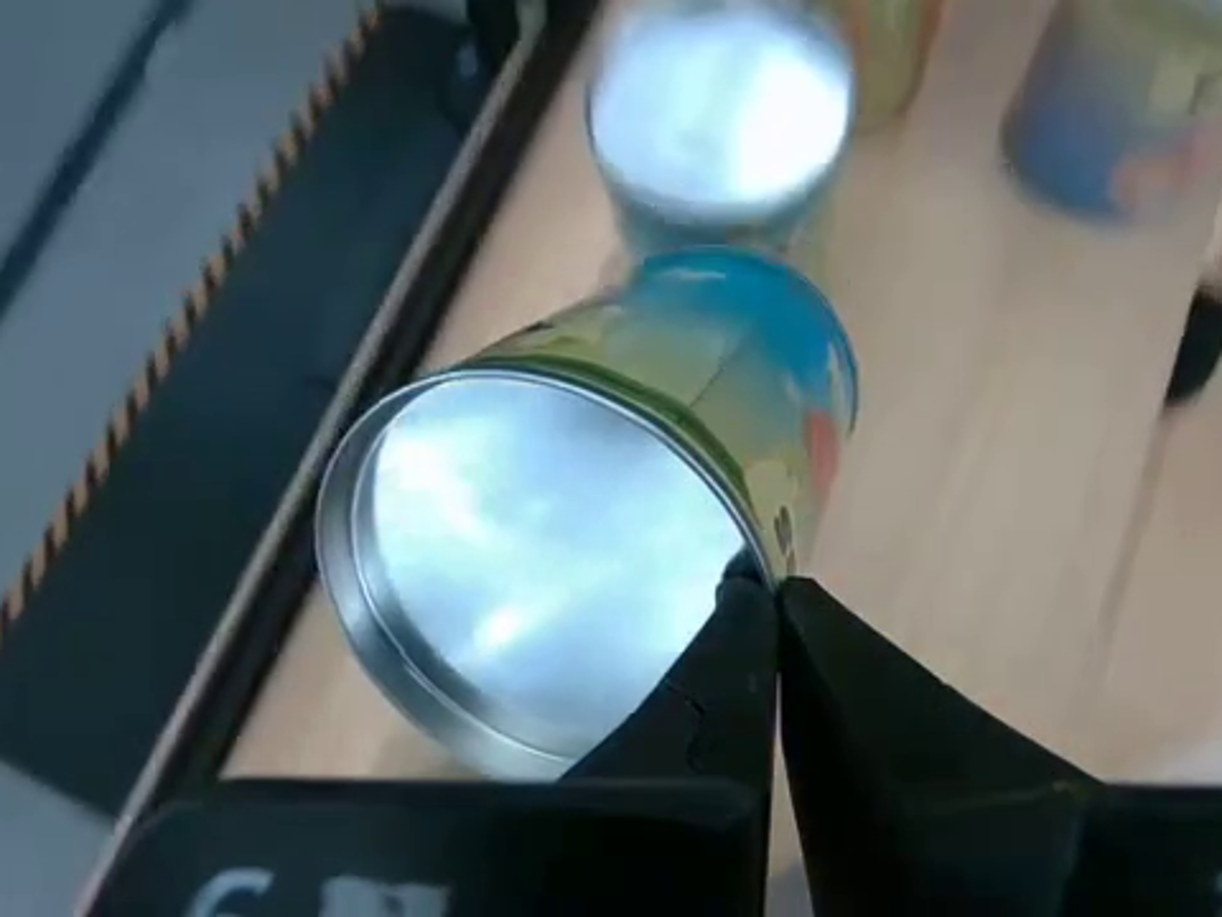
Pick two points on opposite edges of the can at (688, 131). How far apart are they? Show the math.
Physical span ~ 6.4 cm
Edge pixels: (589, 131), (846, 131)
Apparent span = 846 - 589 = 257 px
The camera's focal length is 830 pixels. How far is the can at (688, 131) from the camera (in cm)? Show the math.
Depth = focal length * physical span / apparent span = 830 * 6.4 / 257 = 20.7 cm
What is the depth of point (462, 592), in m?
0.137
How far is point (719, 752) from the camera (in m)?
0.062
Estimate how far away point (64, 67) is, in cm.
163.0
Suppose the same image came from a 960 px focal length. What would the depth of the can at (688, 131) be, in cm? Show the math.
Depth = focal length * physical span / apparent span = 960 * 6.4 / 257 = 23.9 cm
